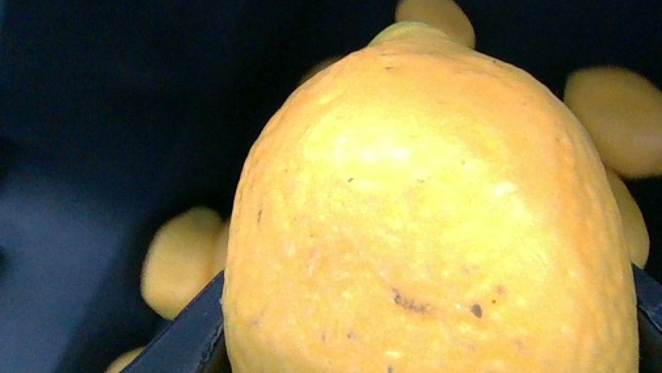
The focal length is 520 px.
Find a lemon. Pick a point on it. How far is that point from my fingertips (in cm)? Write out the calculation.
Where the fingertips would meet: pixel (426, 255), depth: about 10.0 cm
Lemon: pixel (430, 237), depth: about 6.1 cm
Forward = object depth - fingertip depth = 6.1 - 10.0 = -3.9 cm
Right of the fingertips: about -0.3 cm
Down from the fingertips: about -1.1 cm
Straight-line distance = sqrt(forward^2 + right^2 + down^2) = sqrt((-3.9)^2 + (-0.3)^2 + (-1.1)^2) = 4.1 cm
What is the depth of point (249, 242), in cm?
6.9
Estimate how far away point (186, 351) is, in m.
0.069
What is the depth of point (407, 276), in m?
0.060
